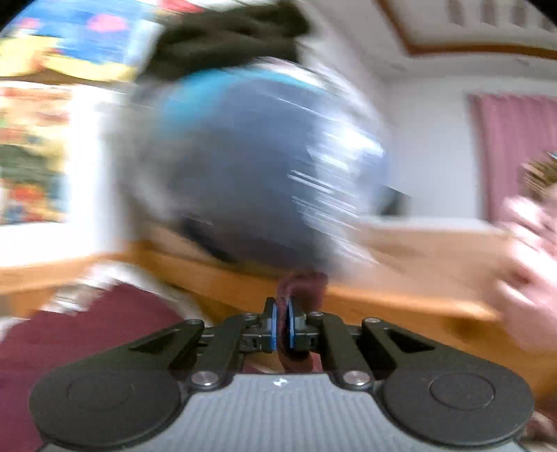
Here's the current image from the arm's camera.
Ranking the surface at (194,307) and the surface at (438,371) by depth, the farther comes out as the surface at (194,307).
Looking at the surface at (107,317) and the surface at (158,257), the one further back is the surface at (158,257).
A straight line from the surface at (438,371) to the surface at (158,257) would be 51.8 cm long.
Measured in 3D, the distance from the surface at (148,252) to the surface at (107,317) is 22.1 cm.
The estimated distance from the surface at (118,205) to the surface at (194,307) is 37.2 cm.
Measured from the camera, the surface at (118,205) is 55.4 cm away.
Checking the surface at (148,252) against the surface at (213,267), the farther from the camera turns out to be the surface at (148,252).
